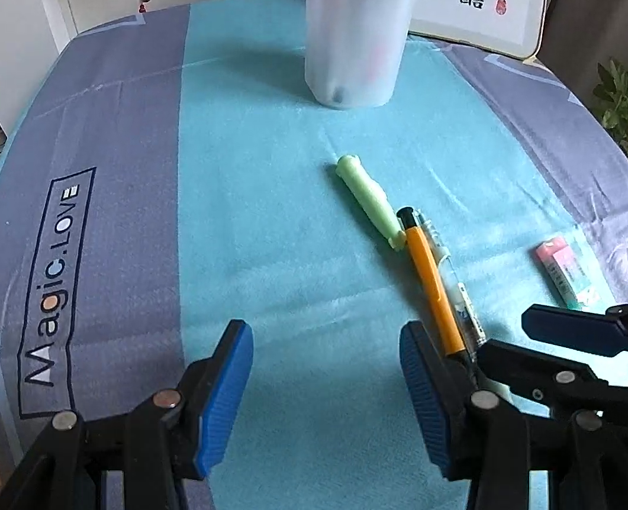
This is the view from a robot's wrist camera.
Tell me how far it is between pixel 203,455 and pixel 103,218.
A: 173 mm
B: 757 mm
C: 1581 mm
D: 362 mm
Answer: A
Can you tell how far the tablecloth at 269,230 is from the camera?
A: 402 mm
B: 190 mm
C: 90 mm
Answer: B
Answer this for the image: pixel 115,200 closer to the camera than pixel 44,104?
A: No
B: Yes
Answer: B
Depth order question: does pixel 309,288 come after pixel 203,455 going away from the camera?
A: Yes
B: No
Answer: A
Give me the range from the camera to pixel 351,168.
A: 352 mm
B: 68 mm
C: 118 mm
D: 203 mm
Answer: D
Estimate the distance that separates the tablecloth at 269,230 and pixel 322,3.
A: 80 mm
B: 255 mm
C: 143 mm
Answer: C
